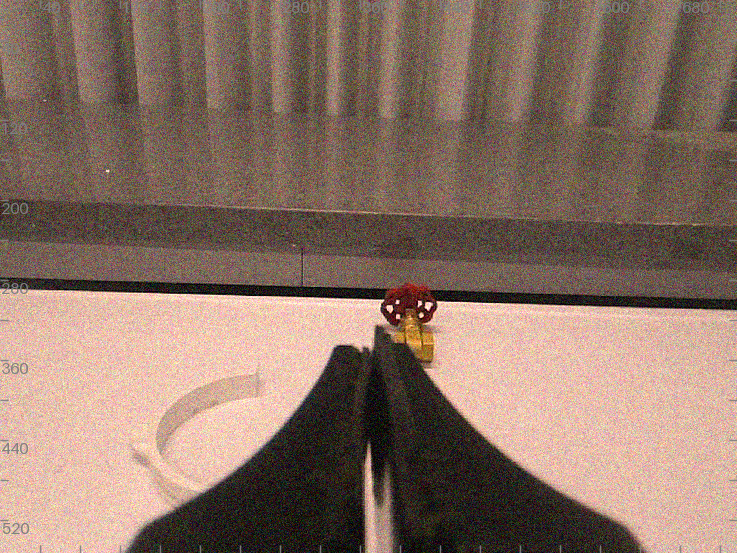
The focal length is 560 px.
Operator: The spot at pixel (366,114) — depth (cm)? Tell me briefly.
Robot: Close to 113.6 centimeters.
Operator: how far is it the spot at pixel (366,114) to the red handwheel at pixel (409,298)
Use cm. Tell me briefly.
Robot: About 69.3 centimeters.
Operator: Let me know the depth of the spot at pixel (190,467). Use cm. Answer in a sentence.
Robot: The spot at pixel (190,467) sits about 36.8 centimeters away.
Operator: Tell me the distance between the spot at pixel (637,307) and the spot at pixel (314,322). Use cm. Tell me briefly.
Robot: Estimated: 34.2 centimeters.
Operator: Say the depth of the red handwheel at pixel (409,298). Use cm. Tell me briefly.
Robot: Depth: 52.2 centimeters.
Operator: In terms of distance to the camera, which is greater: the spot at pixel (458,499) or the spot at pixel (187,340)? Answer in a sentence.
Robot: It's the spot at pixel (187,340).
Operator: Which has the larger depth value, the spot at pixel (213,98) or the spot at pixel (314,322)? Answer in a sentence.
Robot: The spot at pixel (213,98) lies farther out.
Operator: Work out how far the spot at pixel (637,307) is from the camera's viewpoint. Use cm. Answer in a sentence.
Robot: I'd say 60.4 centimeters.
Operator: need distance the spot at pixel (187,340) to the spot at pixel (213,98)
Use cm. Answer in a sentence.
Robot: I'd say 72.9 centimeters.
